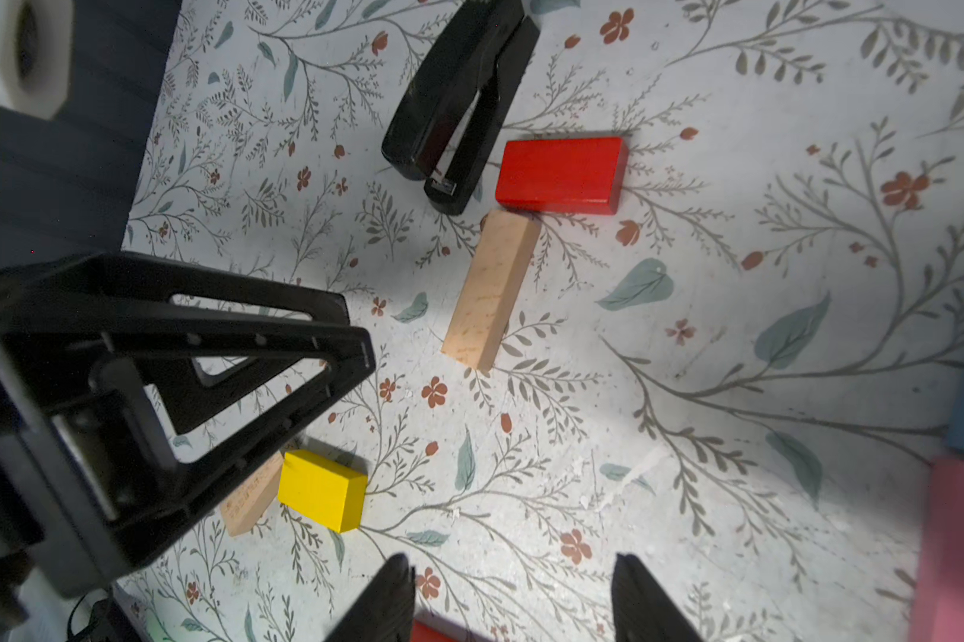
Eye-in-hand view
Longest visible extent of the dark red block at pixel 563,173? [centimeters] 6.1 centimetres
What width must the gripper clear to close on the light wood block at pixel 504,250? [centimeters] 2.7 centimetres
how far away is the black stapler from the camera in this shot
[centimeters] 19.4 centimetres
